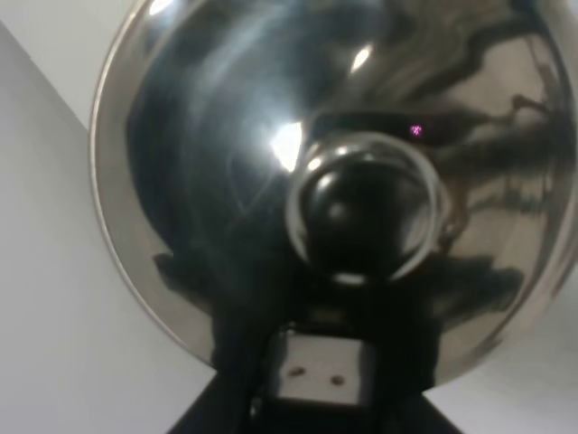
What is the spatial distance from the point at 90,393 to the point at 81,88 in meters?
0.203

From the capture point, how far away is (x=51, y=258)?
14.57 inches

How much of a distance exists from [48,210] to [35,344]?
0.301 feet

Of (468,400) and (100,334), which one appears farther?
(100,334)

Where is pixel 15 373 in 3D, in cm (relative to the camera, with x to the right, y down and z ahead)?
(-16.6, 9.7, 33.8)

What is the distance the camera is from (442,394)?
0.866 feet

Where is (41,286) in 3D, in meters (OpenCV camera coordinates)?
(-0.161, 0.047, 0.361)

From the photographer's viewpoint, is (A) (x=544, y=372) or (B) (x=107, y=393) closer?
(A) (x=544, y=372)

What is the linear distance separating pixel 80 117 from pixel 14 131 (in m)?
0.047

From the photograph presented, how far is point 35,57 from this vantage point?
0.406 metres

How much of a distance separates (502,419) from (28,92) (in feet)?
1.232

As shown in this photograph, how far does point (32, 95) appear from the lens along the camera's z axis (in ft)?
1.340

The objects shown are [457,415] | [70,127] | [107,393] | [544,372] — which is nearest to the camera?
[544,372]

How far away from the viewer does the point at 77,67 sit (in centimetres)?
37.4

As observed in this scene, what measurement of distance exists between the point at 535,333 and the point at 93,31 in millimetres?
294

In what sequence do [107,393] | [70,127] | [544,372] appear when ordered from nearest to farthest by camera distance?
[544,372]
[107,393]
[70,127]

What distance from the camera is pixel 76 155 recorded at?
0.404m

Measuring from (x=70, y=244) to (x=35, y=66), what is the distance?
0.462 ft

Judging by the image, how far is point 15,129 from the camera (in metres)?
0.397

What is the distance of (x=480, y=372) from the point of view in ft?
0.793

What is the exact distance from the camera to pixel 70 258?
0.375 meters

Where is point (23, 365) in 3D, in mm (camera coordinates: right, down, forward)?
(-163, 93, 340)

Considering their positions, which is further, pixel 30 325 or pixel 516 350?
pixel 30 325
